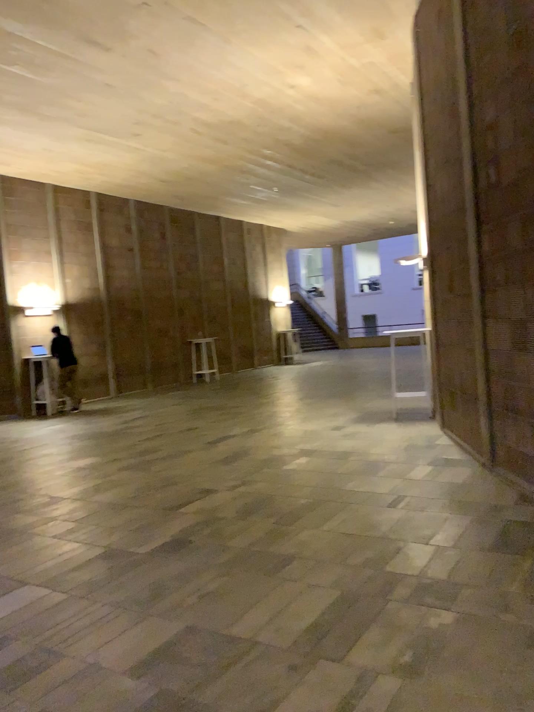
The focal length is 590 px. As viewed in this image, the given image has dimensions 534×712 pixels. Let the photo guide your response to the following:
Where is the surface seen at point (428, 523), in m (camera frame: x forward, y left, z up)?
(3.97, -1.09, -1.17)

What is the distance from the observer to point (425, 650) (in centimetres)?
249

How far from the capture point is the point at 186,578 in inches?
135

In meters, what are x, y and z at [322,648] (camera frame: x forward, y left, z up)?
(2.58, -0.25, -1.30)

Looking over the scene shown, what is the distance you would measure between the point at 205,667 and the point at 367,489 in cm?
255

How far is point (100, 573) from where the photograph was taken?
3584mm

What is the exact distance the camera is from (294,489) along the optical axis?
498 centimetres

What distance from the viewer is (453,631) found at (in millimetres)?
2621

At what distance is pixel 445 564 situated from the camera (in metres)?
3.30

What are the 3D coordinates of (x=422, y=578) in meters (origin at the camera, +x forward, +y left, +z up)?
(3.15, -0.84, -1.23)

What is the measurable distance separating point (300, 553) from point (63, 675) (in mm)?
1545

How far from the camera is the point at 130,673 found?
8.25ft

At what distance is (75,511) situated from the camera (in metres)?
4.81

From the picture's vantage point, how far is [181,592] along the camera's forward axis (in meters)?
3.24
